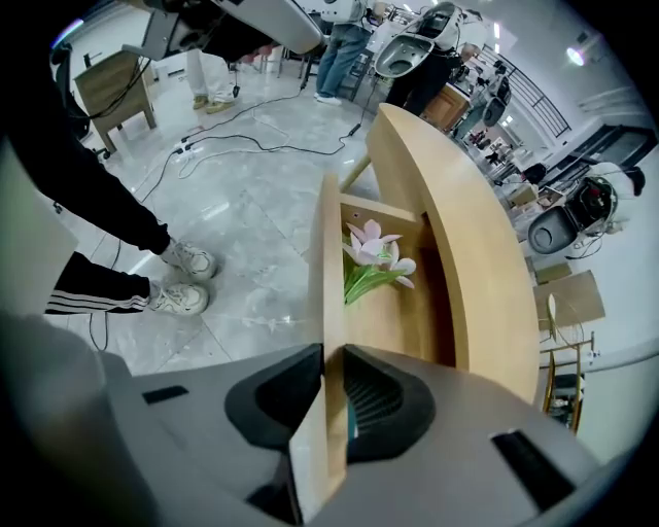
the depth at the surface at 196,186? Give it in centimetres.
Somewhere near 53.9 centimetres.
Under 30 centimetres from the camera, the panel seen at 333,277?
Yes.
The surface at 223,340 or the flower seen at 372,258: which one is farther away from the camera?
The surface at 223,340, I'd say.
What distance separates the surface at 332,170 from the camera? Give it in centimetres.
80.4 centimetres from the camera.
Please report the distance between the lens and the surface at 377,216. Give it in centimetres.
I'd estimate 15.4 centimetres.
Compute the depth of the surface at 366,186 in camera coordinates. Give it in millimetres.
Estimated at 833 millimetres.
